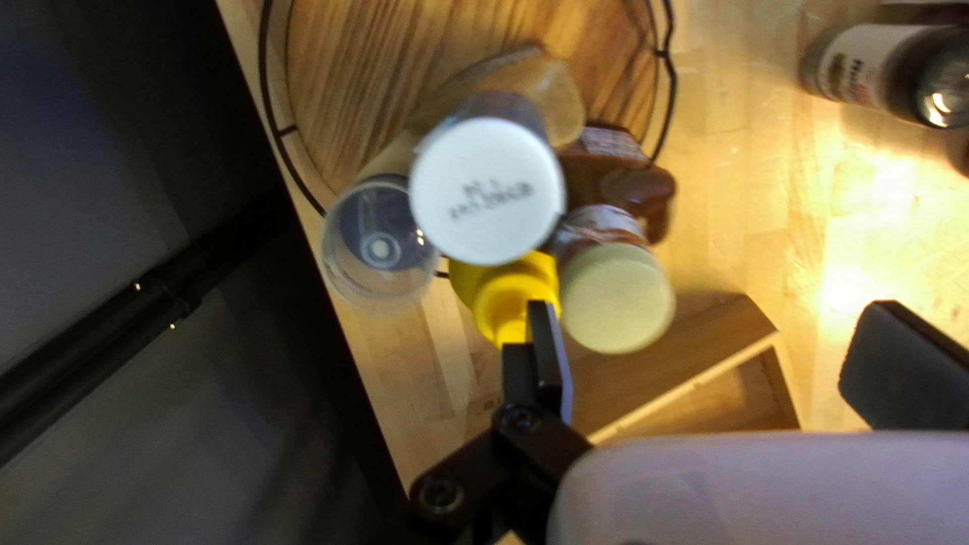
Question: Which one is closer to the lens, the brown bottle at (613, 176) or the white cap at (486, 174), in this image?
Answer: The closer one is the white cap.

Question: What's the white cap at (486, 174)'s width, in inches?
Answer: 1.6 in wide.

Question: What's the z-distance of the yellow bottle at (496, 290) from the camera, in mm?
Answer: About 226 mm.

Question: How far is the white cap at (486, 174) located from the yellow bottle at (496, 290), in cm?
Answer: roughly 9.2 cm

